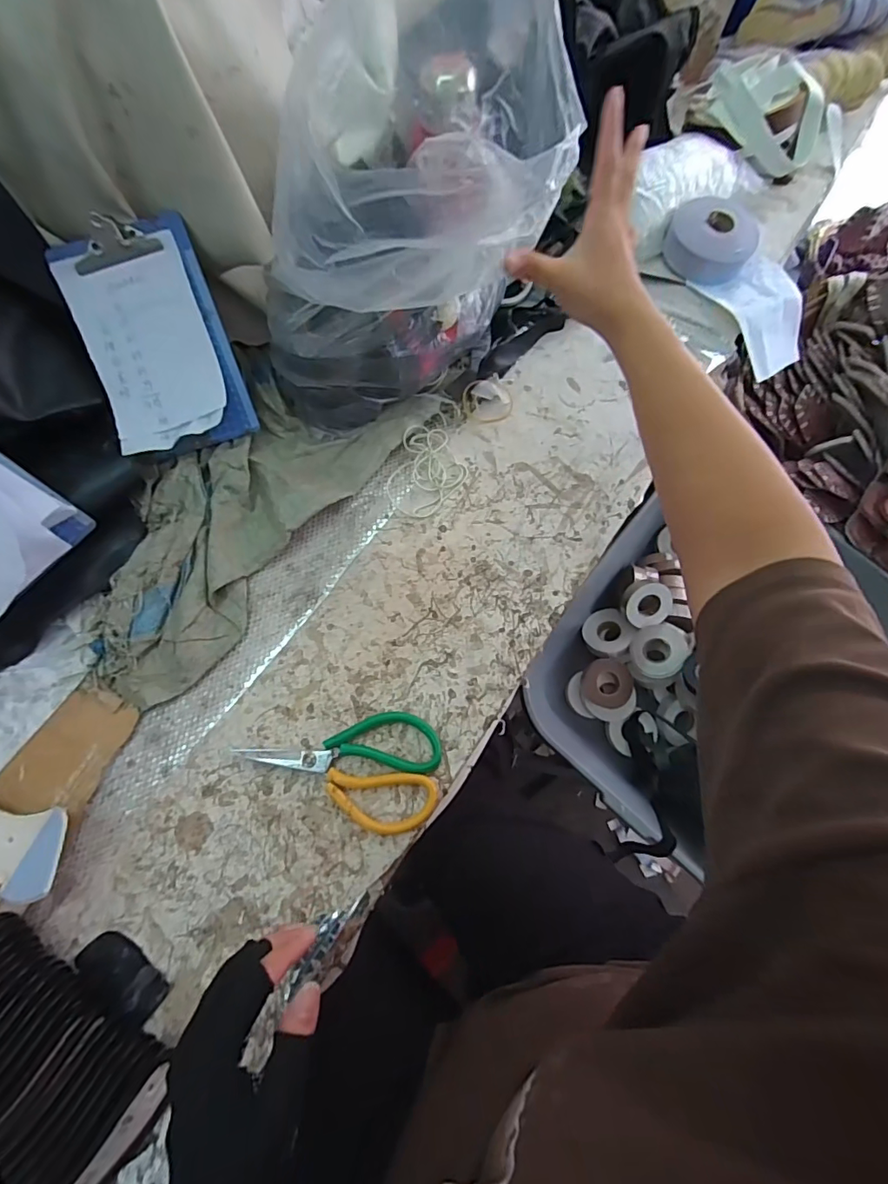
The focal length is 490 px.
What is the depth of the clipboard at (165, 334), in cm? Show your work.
Endpoints: (94, 214), (189, 452)
Actual span ≈ 27.5 cm
Apparent span = √((189 - 94)² + (452 - 214)²) = 256 px
Depth = focal length · actual span / apparent span = 490 · 27.5 / 256 = 52.6 cm
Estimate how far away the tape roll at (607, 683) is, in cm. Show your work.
Endpoints: (580, 684), (634, 684)
Actual span ≈ 9.1 cm
Apparent span = 634 - 580 = 54 px
Depth = focal length · actual span / apparent span = 490 · 9.1 / 54 = 82.6 cm
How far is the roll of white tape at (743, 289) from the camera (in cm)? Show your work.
Endpoints: (679, 205), (798, 359)
Actual span ≈ 27.1 cm
Apparent span = √((798 - 679)² + (359 - 205)²) = 195 px
Depth = focal length · actual span / apparent span = 490 · 27.1 / 195 = 68.1 cm
